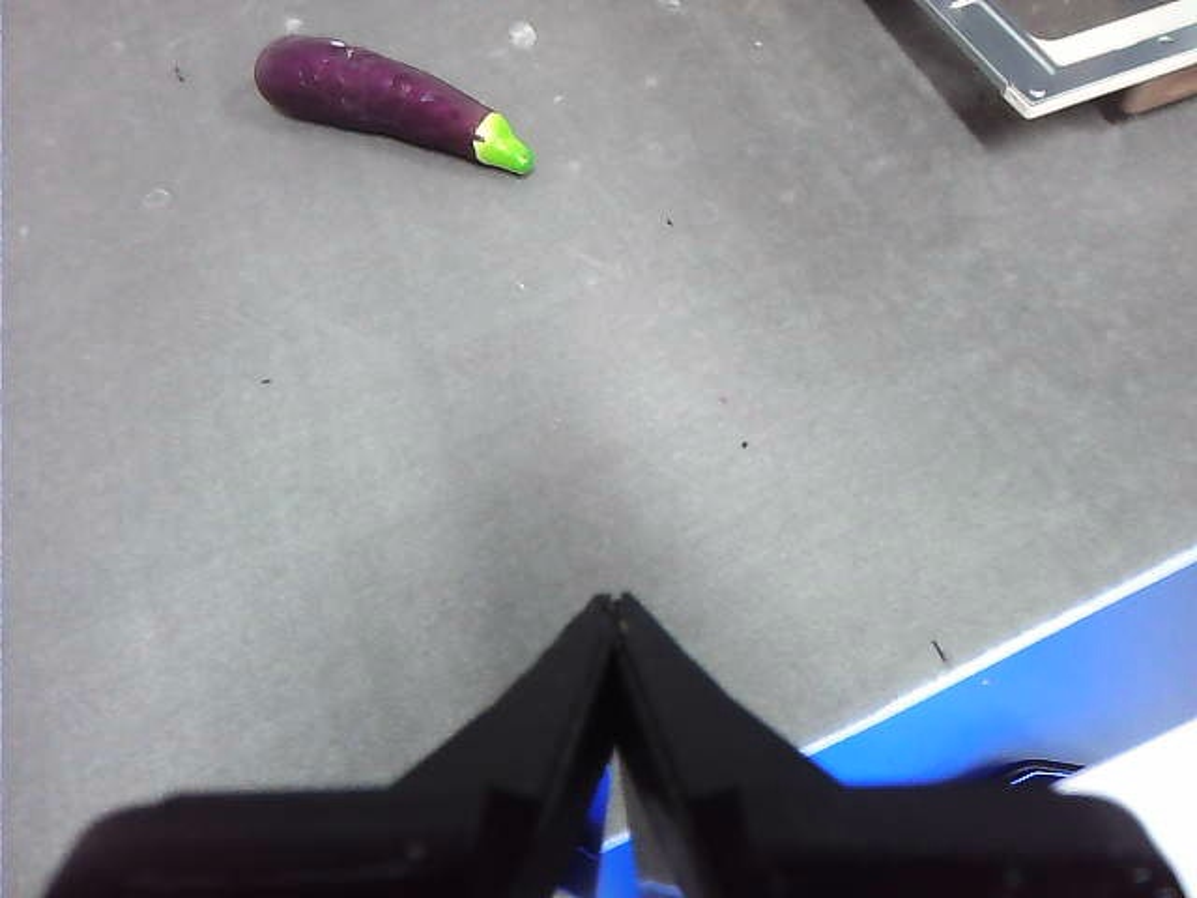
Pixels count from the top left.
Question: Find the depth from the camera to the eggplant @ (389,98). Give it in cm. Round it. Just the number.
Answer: 45

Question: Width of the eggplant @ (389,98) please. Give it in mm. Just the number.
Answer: 38

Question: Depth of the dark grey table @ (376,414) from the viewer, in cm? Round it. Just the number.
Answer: 40

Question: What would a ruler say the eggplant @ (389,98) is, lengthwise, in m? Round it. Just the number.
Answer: 0.15

